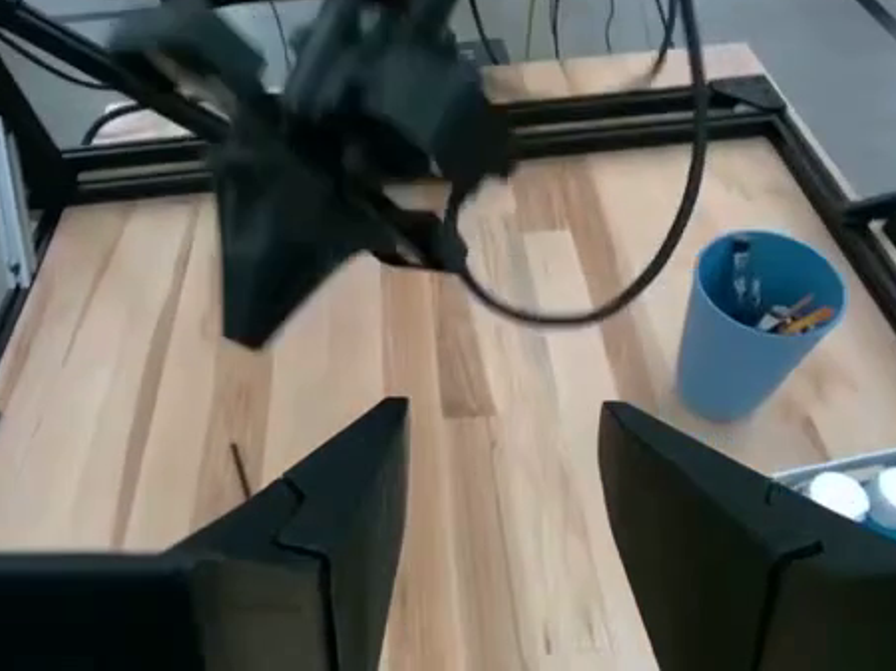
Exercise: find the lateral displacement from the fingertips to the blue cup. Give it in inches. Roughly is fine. 7 inches right.
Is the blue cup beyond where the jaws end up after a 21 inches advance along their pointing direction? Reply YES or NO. NO.
